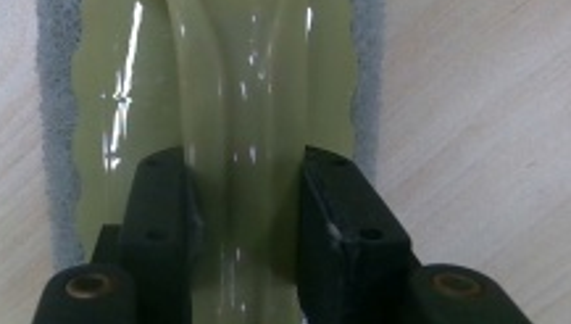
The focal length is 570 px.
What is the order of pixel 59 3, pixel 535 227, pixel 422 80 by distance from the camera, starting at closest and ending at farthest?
pixel 59 3 < pixel 422 80 < pixel 535 227

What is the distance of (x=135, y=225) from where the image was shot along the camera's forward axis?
2.98 inches

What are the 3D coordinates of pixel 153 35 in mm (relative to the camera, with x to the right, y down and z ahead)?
(-23, -22, 99)

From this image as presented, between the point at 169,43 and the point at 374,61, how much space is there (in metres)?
0.08

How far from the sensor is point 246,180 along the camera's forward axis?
3.82 inches

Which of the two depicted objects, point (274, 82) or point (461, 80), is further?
point (461, 80)

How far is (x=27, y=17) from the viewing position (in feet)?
0.45

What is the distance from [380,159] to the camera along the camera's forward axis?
0.569ft

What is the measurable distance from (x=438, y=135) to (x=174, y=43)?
10.1cm

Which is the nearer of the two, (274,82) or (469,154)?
(274,82)

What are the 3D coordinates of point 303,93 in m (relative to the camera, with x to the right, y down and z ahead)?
(0.003, -0.012, 0.100)

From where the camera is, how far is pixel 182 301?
0.245 ft

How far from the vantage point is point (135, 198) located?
0.08 m

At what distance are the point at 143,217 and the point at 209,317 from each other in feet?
0.10

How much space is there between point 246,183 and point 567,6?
0.410 ft

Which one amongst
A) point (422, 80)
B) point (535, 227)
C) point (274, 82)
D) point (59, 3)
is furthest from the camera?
point (535, 227)

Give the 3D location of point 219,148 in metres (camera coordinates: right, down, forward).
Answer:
(-0.011, -0.002, 0.095)

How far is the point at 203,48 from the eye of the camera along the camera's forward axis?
0.09 meters

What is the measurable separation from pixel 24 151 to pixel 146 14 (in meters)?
0.07

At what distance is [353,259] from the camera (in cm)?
7.8

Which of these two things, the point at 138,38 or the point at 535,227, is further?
the point at 535,227

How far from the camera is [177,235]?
0.07 metres

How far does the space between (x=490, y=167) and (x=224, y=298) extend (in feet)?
0.36
